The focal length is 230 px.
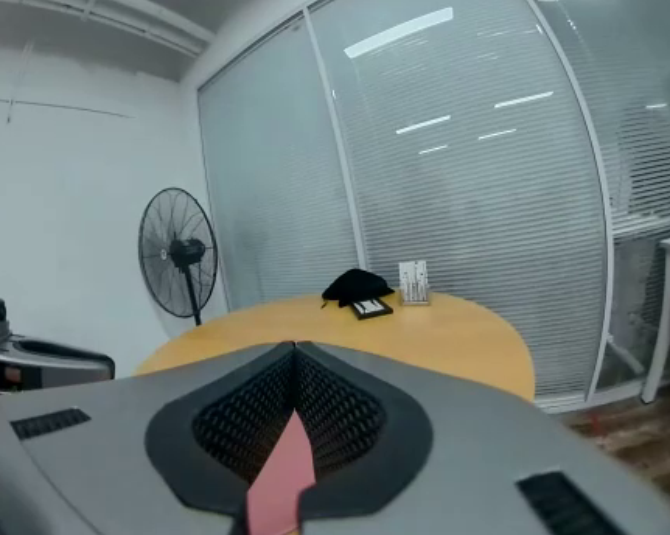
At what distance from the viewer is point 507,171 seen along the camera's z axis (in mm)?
760

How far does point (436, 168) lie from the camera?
2.847ft

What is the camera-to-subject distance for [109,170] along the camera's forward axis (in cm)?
99.3

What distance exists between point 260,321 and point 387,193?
2.381 ft

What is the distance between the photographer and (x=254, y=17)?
96.3 cm

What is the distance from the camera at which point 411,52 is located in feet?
2.481

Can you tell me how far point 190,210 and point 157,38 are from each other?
132.8 centimetres

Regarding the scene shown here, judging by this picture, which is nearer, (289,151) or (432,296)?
(432,296)

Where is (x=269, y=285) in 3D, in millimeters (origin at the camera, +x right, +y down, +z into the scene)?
(-387, 113, 1374)

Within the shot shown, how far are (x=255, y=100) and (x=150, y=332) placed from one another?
1.610 meters

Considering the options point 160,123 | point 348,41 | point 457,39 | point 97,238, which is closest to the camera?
point 457,39

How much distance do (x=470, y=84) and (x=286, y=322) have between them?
3.736 feet

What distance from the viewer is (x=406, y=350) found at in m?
0.508

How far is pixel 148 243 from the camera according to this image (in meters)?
1.104

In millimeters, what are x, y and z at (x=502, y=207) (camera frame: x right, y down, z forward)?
(649, -206, 801)

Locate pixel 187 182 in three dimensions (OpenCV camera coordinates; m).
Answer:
(-1.104, -0.616, 1.468)

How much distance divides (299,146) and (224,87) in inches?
32.15

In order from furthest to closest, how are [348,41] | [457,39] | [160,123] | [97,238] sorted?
[160,123], [97,238], [348,41], [457,39]

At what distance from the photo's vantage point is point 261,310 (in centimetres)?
93.2

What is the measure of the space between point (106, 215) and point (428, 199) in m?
1.763

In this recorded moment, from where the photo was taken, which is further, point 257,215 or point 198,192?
point 198,192

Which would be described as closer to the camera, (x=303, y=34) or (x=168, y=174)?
(x=303, y=34)

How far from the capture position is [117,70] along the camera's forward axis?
0.894 metres
